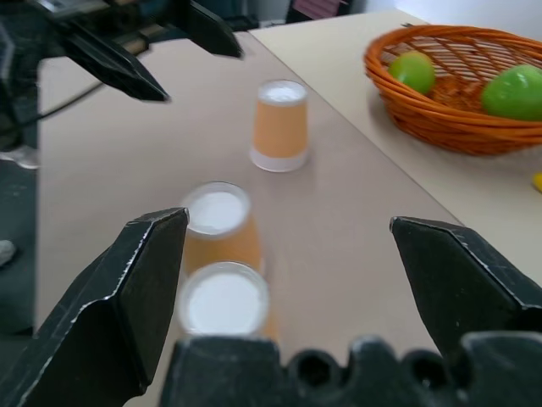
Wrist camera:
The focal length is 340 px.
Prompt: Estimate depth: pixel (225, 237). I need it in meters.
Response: 0.220 m

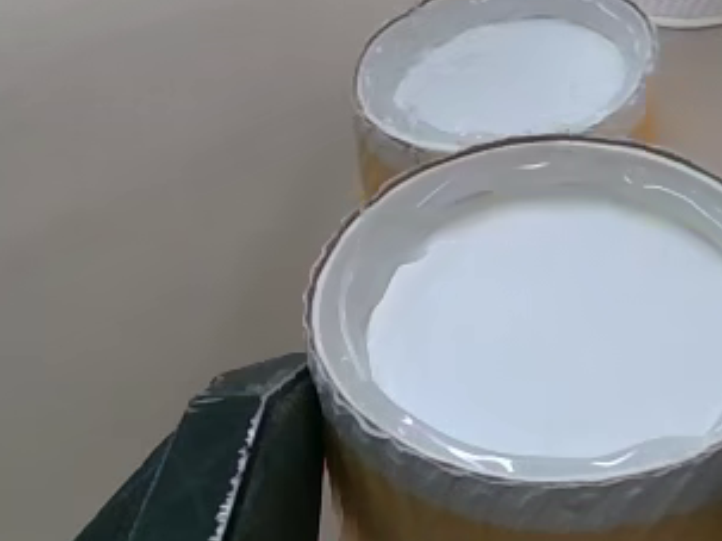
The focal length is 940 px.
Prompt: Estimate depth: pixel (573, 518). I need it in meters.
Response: 0.080 m

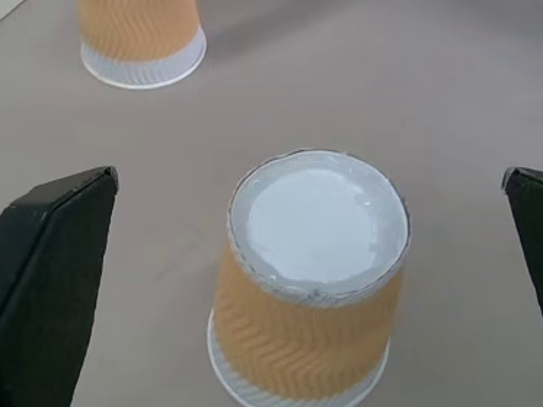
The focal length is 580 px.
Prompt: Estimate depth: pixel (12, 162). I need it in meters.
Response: 0.278 m

